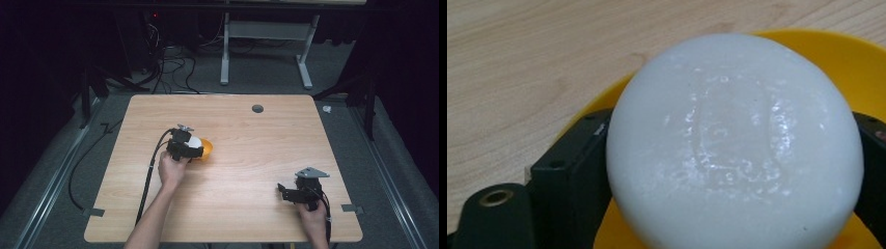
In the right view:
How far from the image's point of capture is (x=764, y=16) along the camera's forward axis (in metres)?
0.172

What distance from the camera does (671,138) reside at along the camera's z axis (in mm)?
72

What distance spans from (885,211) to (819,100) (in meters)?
0.031

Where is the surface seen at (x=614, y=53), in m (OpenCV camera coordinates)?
(-0.027, -0.037, 0.167)

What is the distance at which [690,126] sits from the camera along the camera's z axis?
73 millimetres

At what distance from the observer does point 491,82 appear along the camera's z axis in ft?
0.537

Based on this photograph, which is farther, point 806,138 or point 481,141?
point 481,141

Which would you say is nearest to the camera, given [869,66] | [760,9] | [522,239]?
[522,239]

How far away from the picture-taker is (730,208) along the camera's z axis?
65mm

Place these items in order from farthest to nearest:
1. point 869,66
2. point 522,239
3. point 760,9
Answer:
point 760,9, point 869,66, point 522,239

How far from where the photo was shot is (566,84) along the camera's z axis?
0.162 m

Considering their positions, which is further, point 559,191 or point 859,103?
point 859,103

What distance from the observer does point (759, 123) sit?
0.071m

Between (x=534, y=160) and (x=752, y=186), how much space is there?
0.113 m

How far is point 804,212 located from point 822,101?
0.088 ft

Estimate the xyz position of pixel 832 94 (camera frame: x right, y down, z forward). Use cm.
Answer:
(4.2, -0.7, 7.6)

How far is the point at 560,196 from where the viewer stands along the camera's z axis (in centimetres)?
6.9

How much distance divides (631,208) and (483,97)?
0.410 feet

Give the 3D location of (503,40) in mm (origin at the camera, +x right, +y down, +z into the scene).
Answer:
(-85, -44, 172)

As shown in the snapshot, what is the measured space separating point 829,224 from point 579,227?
0.176ft

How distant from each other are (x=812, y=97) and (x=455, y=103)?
6.35 inches

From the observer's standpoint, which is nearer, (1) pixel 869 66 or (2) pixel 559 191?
(2) pixel 559 191

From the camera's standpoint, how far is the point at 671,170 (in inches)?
2.75
